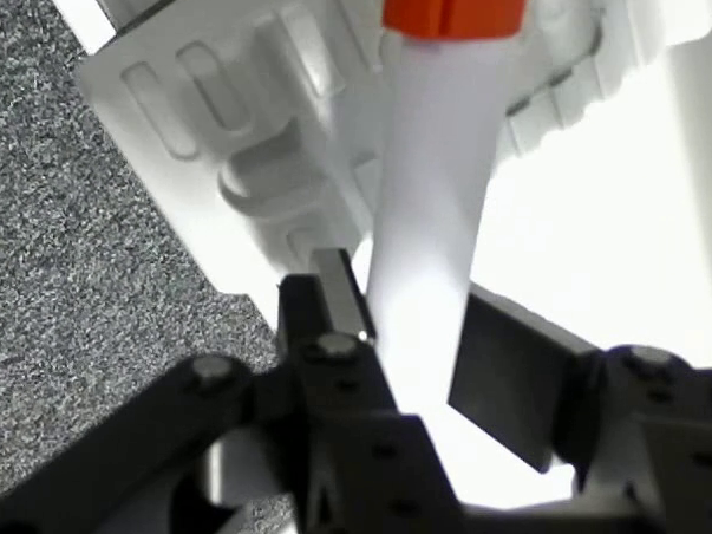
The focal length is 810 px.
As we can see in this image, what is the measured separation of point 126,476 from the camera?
0.098m

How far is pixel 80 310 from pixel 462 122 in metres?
0.824

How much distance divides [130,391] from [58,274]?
183mm

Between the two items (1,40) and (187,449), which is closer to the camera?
(187,449)

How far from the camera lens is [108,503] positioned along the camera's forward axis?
9.3cm

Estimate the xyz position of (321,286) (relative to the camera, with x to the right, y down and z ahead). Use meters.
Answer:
(-0.007, 0.004, 0.160)

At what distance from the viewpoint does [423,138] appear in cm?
14.2

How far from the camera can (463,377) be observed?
166 millimetres

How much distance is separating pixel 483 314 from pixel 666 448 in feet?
0.191

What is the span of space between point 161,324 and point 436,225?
84.8 centimetres

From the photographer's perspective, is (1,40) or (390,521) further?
(1,40)

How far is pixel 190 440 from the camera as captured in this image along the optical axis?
0.106 meters

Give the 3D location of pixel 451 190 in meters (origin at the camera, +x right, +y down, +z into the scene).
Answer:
(0.016, -0.013, 0.146)

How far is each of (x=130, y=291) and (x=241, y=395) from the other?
2.751 ft

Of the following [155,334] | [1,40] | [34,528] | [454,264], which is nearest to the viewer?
[34,528]

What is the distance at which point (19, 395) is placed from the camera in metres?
0.881

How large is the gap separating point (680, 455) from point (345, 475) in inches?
1.62

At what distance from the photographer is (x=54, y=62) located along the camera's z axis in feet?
2.610

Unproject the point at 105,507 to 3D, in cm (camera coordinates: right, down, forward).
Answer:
(-3.0, 2.9, 9.2)

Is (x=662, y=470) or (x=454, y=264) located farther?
(x=454, y=264)

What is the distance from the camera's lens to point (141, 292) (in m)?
0.928

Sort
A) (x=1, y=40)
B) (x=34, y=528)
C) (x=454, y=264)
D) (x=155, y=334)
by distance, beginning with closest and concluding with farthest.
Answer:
(x=34, y=528) < (x=454, y=264) < (x=1, y=40) < (x=155, y=334)

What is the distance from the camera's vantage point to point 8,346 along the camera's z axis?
858mm
